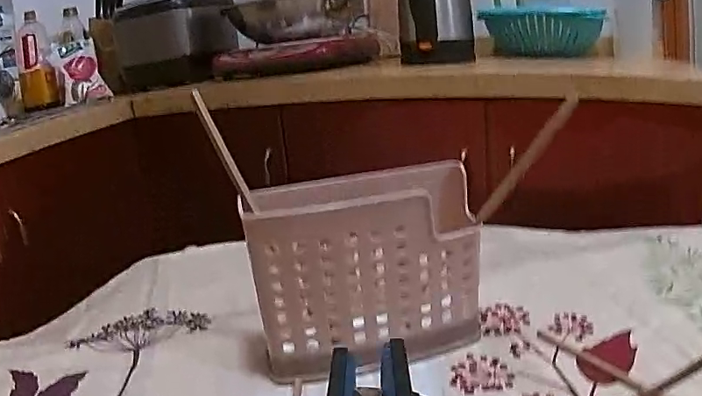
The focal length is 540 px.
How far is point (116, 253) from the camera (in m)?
1.027
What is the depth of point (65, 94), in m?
1.157
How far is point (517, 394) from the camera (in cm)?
38.8
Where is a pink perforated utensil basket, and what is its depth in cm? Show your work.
Pixel: (359, 262)
Edge pixels: (256, 289), (478, 247)
Apparent size = √((478 − 256)² + (289 − 247)²) = 226 px
Real size ≈ 17.9 cm
Depth = focal length × real size / apparent size = 540 × 17.9 / 226 = 42.8 cm
